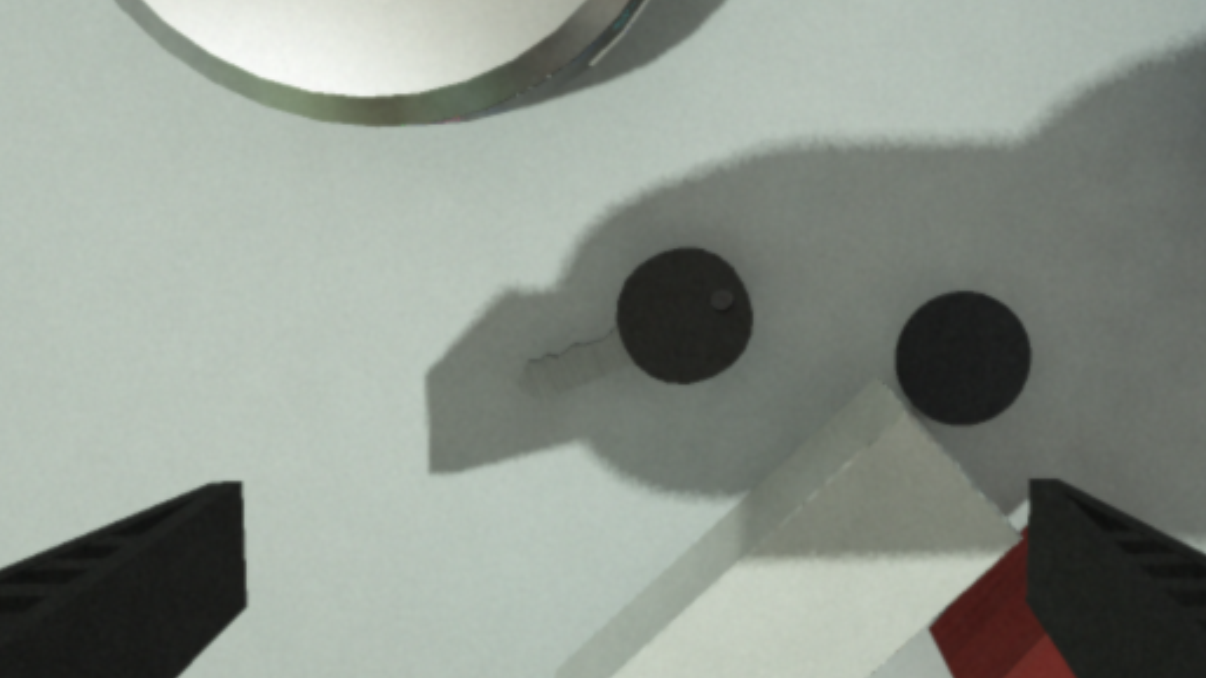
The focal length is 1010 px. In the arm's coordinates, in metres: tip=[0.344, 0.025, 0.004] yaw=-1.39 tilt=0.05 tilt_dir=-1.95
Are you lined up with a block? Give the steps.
Block: pixel (777, 608)
Going straight down, the gripper lands at: (646, 442)
Error right in the picture ≈ 0.021 m
Error up in the picture ≈ -0.020 m
Picture right, in the arm's axes = (cos(yaw), sin(yaw)) = (cos(-1.39), sin(-1.39)) = (0.180, -0.984)
Picture up, in the arm's axes = (-sin(yaw), cos(yaw)) = (0.984, 0.180)
Move = error right · picture right + error up · picture up = 0.021 · (0.180, -0.984) + (-0.020) · (0.984, 0.180) = (-0.016, -0.024) m
Goal = tip + move = (0.344, 0.025) + (-0.016, -0.024) = (0.328, 0.001) m
Distance to move = √((-0.016)² + (-0.024)²) = 0.029 m
Lined up (within 0.02 m)? 0.029 ≥ 0.02, so no
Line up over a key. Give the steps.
Key: pixel (658, 327)
Going straight down, the gripper lands at: (646, 442)
Error right in the picture ≈ 0.003 m
Error up in the picture ≈ 0.021 m
Picture right, in the arm's axes = (cos(yaw), sin(yaw)) = (cos(-1.39), sin(-1.39)) = (0.180, -0.984)
Picture up, in the arm's axes = (-sin(yaw), cos(yaw)) = (0.984, 0.180)
Move = error right · picture right + error up · picture up = 0.003 · (0.180, -0.984) + 0.021 · (0.984, 0.180) = (0.021, 0.001) m
Goal = tip + move = (0.344, 0.025) + (0.021, 0.001) = (0.365, 0.026) m
Distance to move = √(0.021² + 0.001²) = 0.021 m
Lined up already (within 0.02 m)? 0.021 ≥ 0.02, so no
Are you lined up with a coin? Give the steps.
Coin: pixel (963, 357)
Going straight down, the gripper lands at: (646, 442)
Error right in the picture ≈ 0.056 m
Error up in the picture ≈ 0.015 m
Picture right, in the arm's axes = (cos(yaw), sin(yaw)) = (cos(-1.39), sin(-1.39)) = (0.180, -0.984)
Picture up, in the arm's axes = (-sin(yaw), cos(yaw)) = (0.984, 0.180)
Move = error right · picture right + error up · picture up = 0.056 · (0.180, -0.984) + 0.015 · (0.984, 0.180) = (0.025, -0.052) m
Goal = tip + move = (0.344, 0.025) + (0.025, -0.052) = (0.369, -0.027) m
Distance to move = √(0.025² + (-0.052)²) = 0.058 m
Lined up (within 0.02 m)? 0.058 ≥ 0.02, so no
